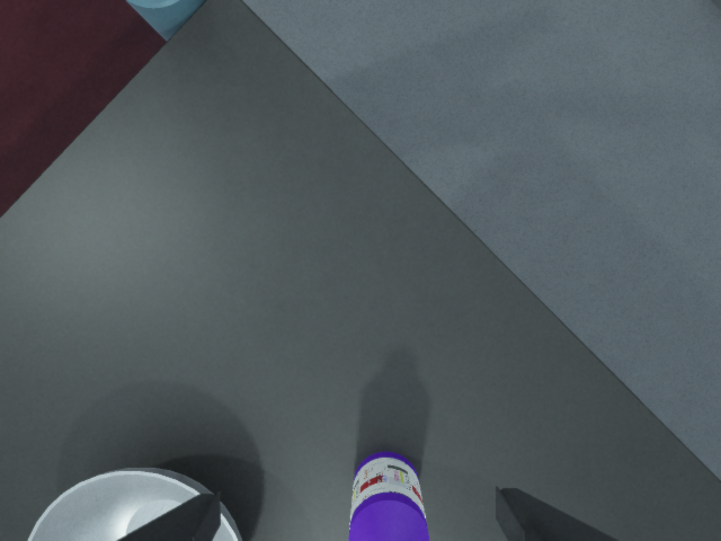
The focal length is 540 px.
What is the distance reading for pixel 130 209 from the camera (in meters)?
0.517

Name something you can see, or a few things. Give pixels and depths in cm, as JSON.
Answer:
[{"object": "bottle", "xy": [386, 500], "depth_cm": 42.0}]

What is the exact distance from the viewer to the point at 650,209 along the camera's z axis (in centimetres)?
142.2

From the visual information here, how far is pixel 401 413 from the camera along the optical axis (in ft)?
1.702

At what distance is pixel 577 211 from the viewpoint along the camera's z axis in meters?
1.426

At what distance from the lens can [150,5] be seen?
0.490 meters

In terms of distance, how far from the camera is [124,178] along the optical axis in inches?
20.32

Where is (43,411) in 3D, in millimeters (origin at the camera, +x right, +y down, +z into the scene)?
(-310, 138, 527)

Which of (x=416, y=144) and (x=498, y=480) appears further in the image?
(x=416, y=144)

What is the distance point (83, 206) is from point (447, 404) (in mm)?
397

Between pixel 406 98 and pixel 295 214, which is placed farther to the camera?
pixel 406 98

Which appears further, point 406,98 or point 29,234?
point 406,98

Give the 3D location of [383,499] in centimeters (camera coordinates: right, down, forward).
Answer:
(1.8, 17.9, 42.1)

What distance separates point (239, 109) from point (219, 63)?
47 millimetres

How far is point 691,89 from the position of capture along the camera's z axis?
1.406 m

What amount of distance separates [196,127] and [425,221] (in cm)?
23.5

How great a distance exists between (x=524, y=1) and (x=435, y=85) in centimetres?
31.4

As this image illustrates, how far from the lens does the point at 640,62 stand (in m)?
1.407
